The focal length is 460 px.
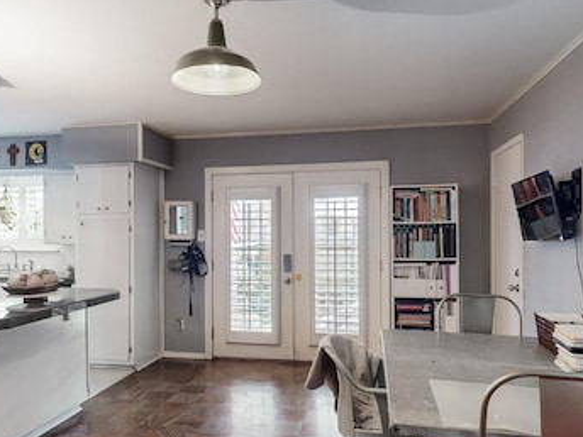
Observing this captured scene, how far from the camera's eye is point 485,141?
4629mm

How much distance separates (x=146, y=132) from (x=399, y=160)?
2539 mm

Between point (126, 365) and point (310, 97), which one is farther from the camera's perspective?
point (126, 365)

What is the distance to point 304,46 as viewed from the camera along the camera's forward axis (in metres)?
2.71

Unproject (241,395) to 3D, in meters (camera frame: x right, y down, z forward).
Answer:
(-0.43, 1.49, 3.83)

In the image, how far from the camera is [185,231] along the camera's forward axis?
5.00 m

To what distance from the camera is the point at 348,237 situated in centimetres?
480

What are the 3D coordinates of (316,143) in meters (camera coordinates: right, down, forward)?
(0.25, -0.78, 4.90)

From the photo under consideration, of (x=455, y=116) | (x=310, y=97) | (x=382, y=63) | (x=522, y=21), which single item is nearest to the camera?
(x=522, y=21)

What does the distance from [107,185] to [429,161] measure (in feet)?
10.6

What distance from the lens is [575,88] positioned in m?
2.73

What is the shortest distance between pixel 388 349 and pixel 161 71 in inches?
88.0

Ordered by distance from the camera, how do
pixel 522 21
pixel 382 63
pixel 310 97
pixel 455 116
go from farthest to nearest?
pixel 455 116, pixel 310 97, pixel 382 63, pixel 522 21

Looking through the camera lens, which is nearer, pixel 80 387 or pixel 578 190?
pixel 578 190

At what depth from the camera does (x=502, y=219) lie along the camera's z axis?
4230 mm

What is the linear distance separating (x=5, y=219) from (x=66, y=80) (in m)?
2.90

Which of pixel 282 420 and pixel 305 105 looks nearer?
pixel 282 420

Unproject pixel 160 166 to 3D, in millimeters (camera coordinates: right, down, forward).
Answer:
(-1414, -546, 4937)

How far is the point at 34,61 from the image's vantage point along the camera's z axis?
9.39ft

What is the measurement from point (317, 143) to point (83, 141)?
2355mm

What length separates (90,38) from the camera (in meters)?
2.53

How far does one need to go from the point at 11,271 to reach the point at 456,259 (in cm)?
477

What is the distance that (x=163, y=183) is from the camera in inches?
203
